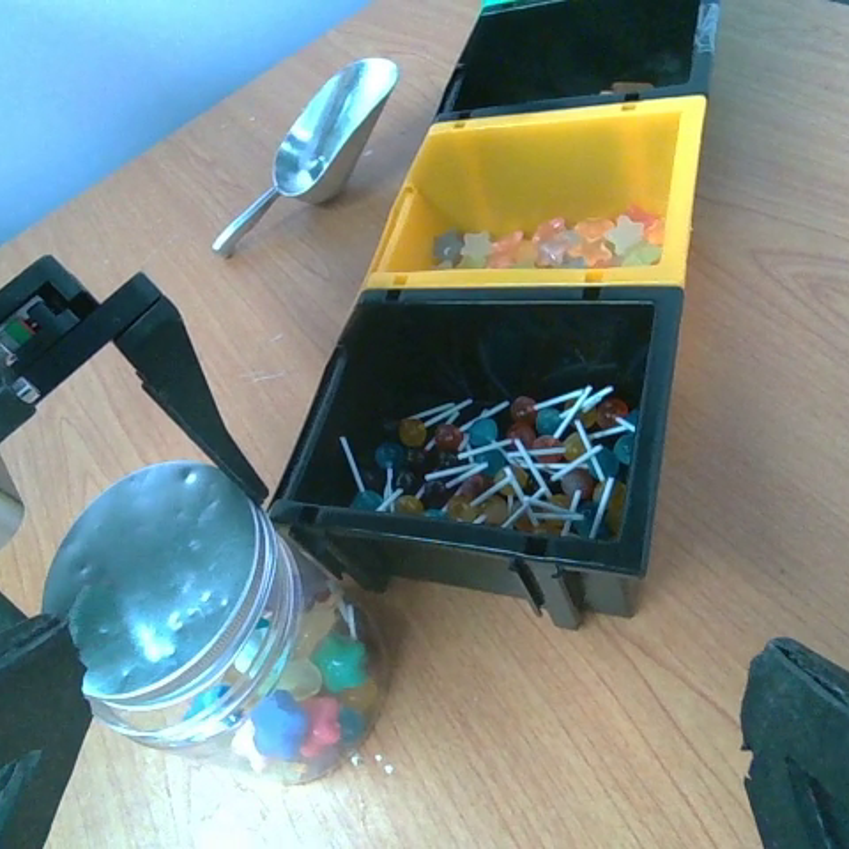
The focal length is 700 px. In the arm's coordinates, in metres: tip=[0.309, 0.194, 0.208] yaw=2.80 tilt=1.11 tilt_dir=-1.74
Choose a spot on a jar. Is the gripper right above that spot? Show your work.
Jar: pixel (241, 729)
Spot straight below the gripper: (591, 827)
Gap right in the picture ≈ -0.104 m
Gap up in the picture ≈ 0.024 m
Picture right, in the arm's axes = (cos(yaw), sin(yaw)) = (cos(2.80), sin(2.80)) = (-0.942, 0.335)
Picture up, in the arm's axes = (-sin(yaw), cos(yaw)) = (-0.335, -0.942)
Move = gap right × picture right + gap up × picture up = -0.104 × (-0.942, 0.335) + 0.024 × (-0.335, -0.942) = (0.090, -0.057) m
Target = tip + move = (0.309, 0.194) + (0.090, -0.057) = (0.399, 0.137) m
Length of the move = √(0.090² + (-0.057)²) = 0.107 m
Lined up (within 0.02 m)? 0.107 ≥ 0.02, so no
